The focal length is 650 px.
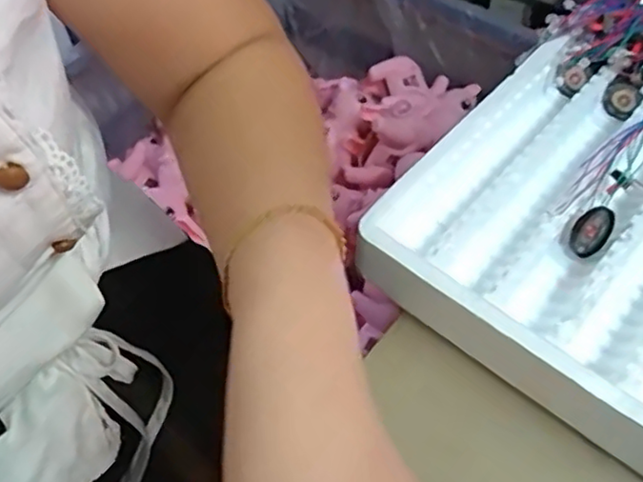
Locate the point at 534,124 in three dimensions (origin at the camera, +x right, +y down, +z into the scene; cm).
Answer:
(13.1, -7.2, 39.8)

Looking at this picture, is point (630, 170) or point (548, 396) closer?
point (548, 396)

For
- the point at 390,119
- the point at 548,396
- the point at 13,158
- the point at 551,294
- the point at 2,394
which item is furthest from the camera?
the point at 390,119

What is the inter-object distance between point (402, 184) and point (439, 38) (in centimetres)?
77.5

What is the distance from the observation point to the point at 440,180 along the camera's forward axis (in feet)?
1.157

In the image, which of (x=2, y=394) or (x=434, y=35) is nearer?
(x=2, y=394)

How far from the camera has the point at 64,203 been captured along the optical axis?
22.5cm

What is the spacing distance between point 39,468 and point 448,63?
2.971 feet

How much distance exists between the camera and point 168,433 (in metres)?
0.398

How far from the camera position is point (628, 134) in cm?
35.4

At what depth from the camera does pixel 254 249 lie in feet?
0.748

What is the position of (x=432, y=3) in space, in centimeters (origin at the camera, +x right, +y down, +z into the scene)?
(17.6, -37.8, 103.5)

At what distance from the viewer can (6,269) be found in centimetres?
22.2

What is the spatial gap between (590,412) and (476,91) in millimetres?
814

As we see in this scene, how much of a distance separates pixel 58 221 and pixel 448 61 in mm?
908

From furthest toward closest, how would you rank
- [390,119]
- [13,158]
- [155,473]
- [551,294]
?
[390,119], [155,473], [551,294], [13,158]

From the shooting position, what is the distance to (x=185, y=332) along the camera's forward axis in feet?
1.367

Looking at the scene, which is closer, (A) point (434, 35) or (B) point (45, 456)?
(B) point (45, 456)

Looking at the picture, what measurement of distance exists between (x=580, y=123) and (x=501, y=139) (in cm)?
5.2

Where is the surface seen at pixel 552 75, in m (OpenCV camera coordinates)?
(0.144, -0.103, 0.406)

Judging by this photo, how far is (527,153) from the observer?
0.358 meters

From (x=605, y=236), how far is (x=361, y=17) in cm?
87.1

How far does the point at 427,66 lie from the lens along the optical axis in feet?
3.481
